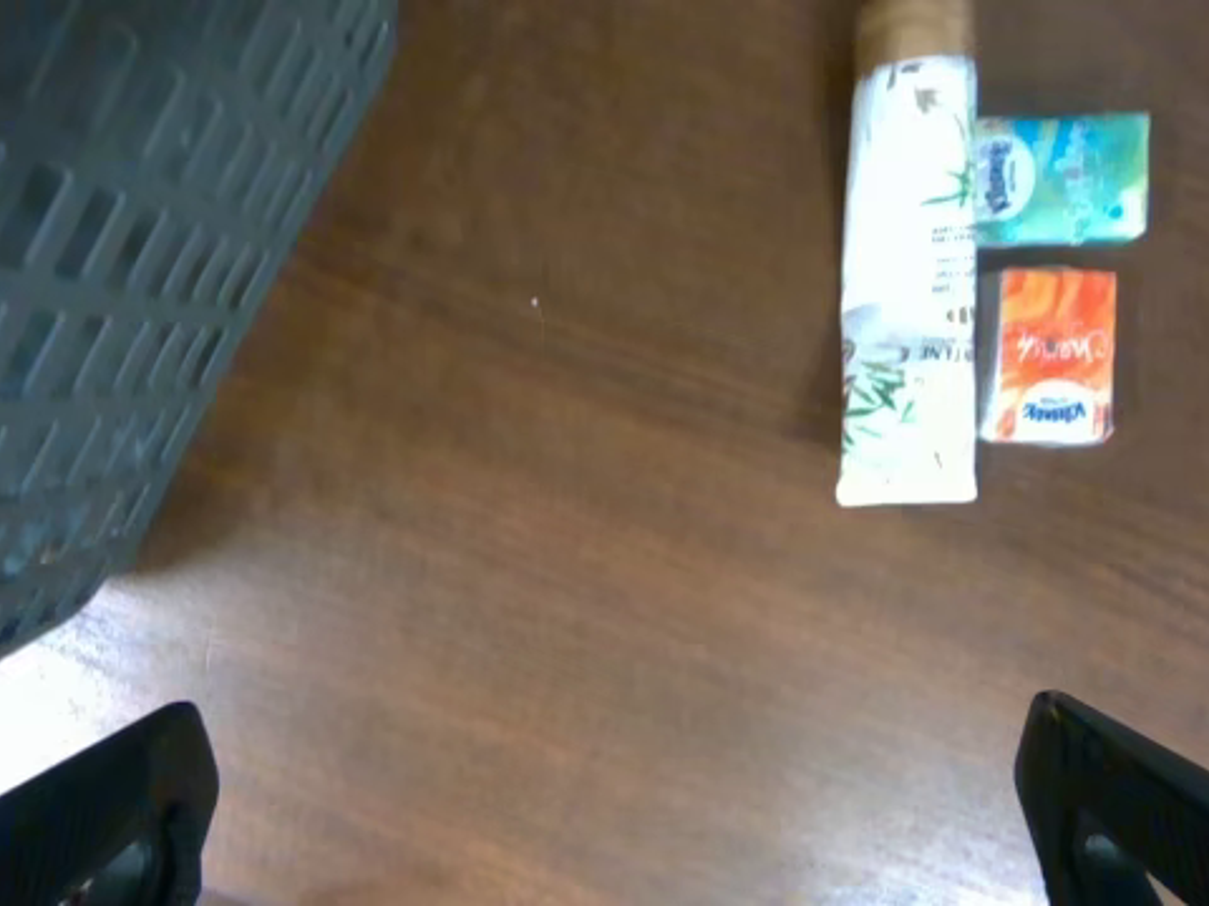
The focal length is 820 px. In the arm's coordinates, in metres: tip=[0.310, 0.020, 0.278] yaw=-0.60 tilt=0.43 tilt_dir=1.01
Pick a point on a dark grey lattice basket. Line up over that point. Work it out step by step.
Dark grey lattice basket: at (79, 149)
Spot straight below the gripper: (629, 510)
Gap right in the image ~ -0.136 m
Gap up in the image ~ 0.105 m
Image right, in the arm's axes = (cos(yaw), sin(yaw)) = (cos(-0.60), sin(-0.60)) = (0.825, -0.565)
Image up, in the arm's axes = (-sin(yaw), cos(yaw)) = (0.565, 0.825)
Move = gap right * image right + gap up * image up = -0.136 * (0.825, -0.565) + 0.105 * (0.565, 0.825) = (-0.053, 0.163) m
Target = tip + move = (0.310, 0.020) + (-0.053, 0.163) = (0.257, 0.183) m
Length of the move = sqrt((-0.053)**2 + 0.163**2) = 0.171 m
Lined up already (within 0.02 m)? 0.171 >= 0.02, so no
